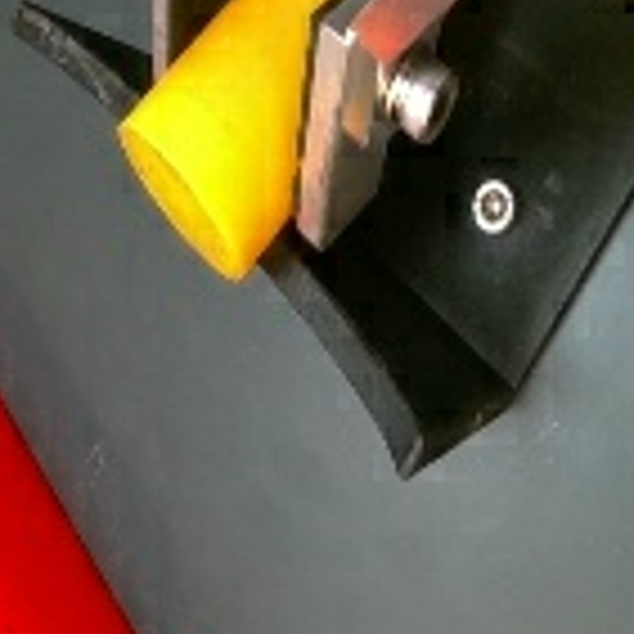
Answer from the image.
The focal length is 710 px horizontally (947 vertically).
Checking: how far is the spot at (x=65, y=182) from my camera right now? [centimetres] 25.2 centimetres
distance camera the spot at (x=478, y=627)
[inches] 7.5 inches
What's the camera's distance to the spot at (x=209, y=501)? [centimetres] 22.6 centimetres
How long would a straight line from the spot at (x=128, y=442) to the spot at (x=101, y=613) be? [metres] 0.044 metres
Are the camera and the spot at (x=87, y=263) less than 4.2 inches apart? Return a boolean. false
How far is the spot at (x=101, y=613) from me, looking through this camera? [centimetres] 23.5 centimetres
